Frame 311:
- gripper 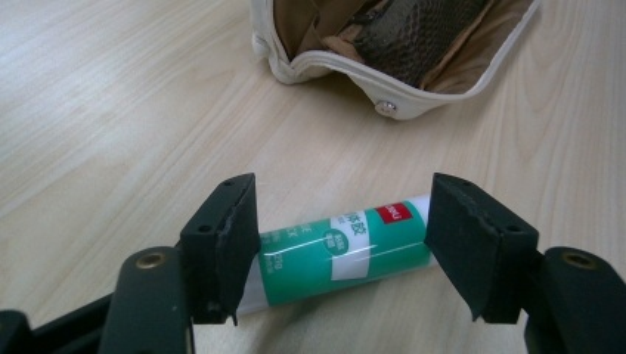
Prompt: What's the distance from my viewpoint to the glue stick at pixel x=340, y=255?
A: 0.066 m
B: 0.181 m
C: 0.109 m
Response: C

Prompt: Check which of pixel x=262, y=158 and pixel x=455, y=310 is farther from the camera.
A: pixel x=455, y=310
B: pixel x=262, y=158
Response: B

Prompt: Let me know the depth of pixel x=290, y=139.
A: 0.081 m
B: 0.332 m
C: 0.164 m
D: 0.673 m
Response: C

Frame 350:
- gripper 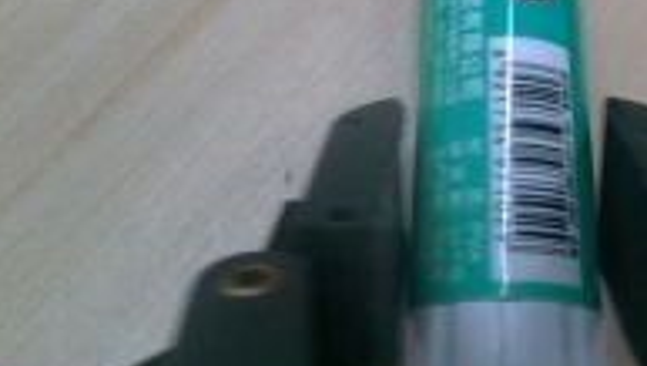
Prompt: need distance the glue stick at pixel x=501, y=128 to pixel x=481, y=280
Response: 0.018 m

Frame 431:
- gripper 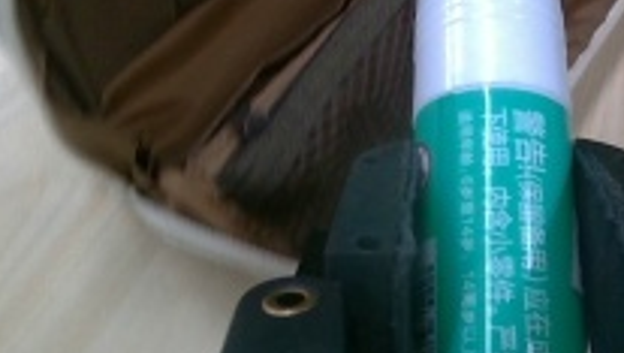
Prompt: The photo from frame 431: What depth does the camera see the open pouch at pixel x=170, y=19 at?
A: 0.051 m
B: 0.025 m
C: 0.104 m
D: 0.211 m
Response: D

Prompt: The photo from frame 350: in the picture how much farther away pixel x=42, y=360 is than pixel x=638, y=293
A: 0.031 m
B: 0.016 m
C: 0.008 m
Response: A

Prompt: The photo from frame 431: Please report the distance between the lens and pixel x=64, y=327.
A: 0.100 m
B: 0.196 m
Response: B

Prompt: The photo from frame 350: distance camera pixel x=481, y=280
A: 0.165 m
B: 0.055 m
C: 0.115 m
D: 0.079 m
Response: D

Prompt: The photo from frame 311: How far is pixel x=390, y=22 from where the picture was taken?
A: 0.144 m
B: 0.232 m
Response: A

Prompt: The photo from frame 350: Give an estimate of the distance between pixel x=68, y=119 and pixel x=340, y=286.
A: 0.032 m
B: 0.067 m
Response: B

